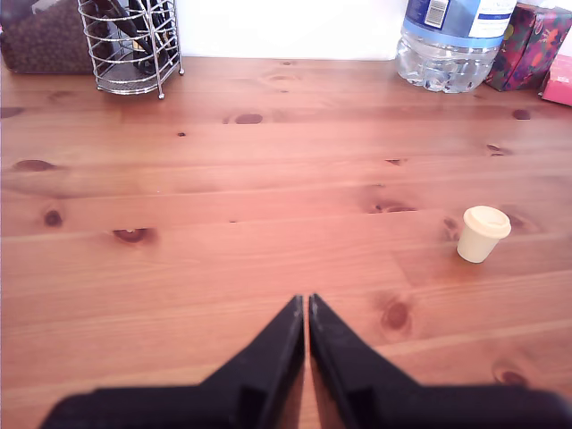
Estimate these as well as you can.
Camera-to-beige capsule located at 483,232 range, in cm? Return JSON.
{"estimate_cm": 32.9}
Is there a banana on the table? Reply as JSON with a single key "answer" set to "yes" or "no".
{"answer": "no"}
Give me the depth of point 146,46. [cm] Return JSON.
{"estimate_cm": 51.0}
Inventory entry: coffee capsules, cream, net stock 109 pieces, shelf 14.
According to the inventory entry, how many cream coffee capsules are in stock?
109 pieces
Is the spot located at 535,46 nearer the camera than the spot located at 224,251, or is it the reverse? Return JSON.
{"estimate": "spot located at 224,251"}
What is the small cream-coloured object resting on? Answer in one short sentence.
It is resting on the wooden table.
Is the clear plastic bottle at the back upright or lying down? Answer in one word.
Upright
